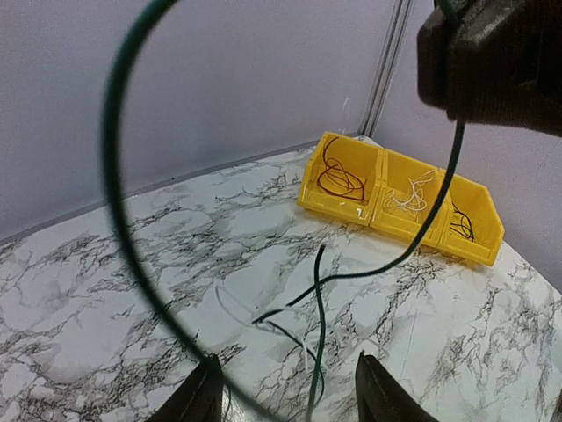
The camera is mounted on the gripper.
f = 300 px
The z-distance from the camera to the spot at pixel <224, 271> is 39 centimeters.
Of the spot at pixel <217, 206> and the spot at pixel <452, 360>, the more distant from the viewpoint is the spot at pixel <217, 206>.
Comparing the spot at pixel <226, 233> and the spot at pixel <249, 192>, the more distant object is the spot at pixel <249, 192>.
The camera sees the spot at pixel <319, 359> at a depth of 31 centimeters.
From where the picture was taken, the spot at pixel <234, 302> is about 35 centimeters away.
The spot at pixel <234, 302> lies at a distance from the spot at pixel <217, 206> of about 18 centimeters.
